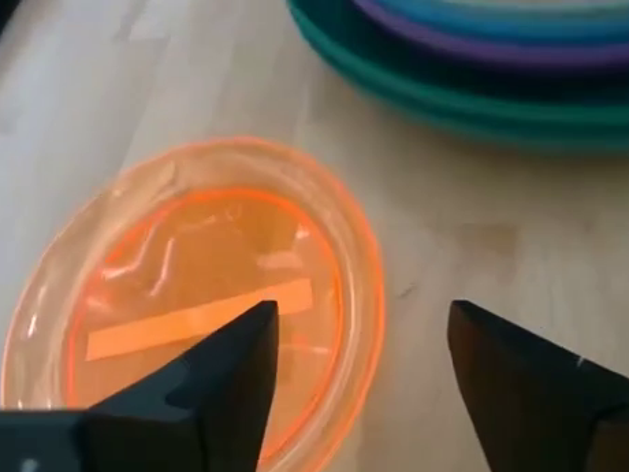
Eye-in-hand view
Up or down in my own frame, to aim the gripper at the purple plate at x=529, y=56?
up
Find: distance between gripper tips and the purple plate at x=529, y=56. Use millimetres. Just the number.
96
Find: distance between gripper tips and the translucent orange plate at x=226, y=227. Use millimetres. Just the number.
99
